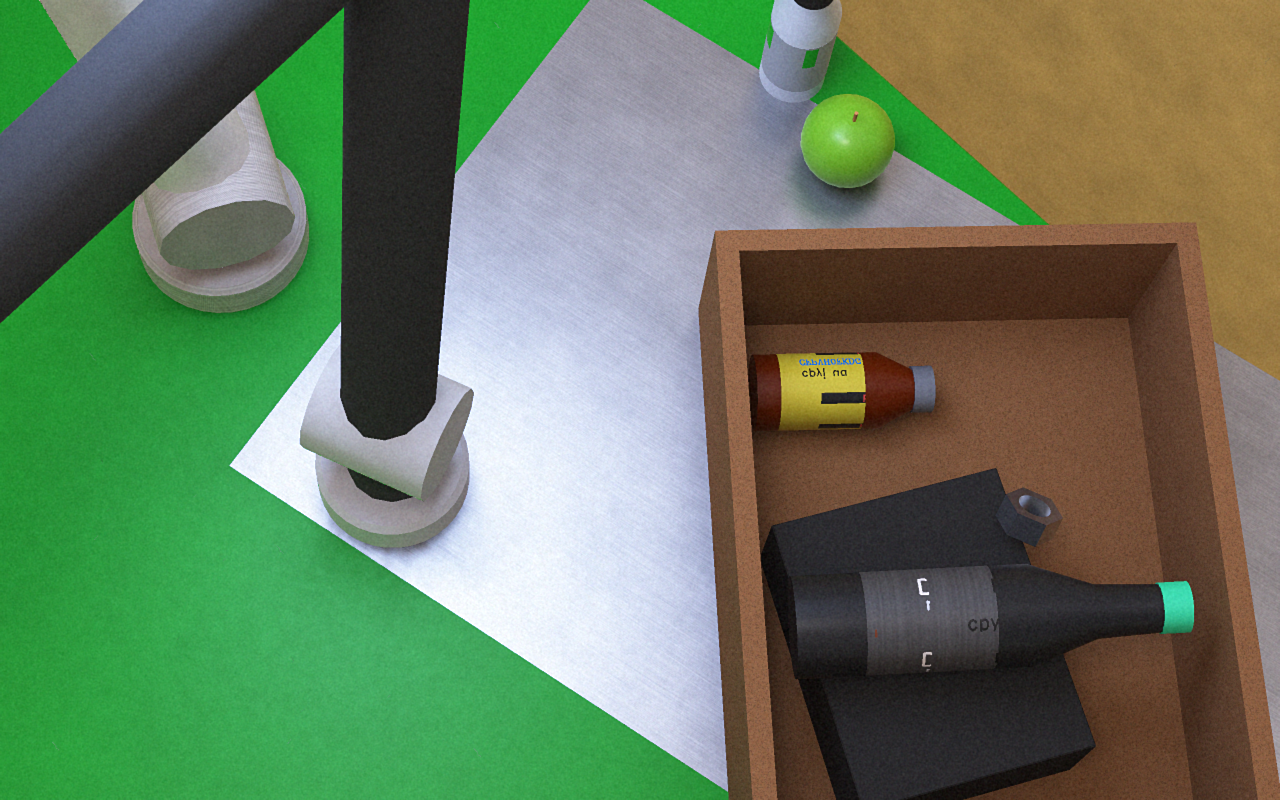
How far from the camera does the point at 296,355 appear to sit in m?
1.49

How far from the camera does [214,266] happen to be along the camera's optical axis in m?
1.44

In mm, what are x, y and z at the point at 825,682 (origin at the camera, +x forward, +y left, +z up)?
(1356, -109, -167)

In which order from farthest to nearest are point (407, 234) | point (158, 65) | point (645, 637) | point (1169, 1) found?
point (1169, 1) > point (645, 637) > point (407, 234) > point (158, 65)

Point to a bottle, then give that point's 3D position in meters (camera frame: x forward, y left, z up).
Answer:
(834,391), at (1.445, -0.122, 0.005)

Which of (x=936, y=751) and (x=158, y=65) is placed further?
(x=936, y=751)

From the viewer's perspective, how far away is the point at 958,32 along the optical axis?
2.10m

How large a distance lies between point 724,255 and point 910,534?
0.20 m

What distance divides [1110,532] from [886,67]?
874 millimetres

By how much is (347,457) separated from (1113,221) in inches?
39.71

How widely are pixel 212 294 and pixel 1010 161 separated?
0.97 m

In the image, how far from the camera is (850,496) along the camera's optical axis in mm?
1471

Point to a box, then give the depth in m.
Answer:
(928,711), 1.353 m

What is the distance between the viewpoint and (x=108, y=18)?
3.851ft

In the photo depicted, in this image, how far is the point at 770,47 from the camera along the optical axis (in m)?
1.53

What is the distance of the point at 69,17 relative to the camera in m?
1.17

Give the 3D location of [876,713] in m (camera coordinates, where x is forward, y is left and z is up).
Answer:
(1.351, -0.139, -0.184)

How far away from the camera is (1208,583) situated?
54.10 inches

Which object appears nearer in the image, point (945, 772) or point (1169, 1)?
point (945, 772)
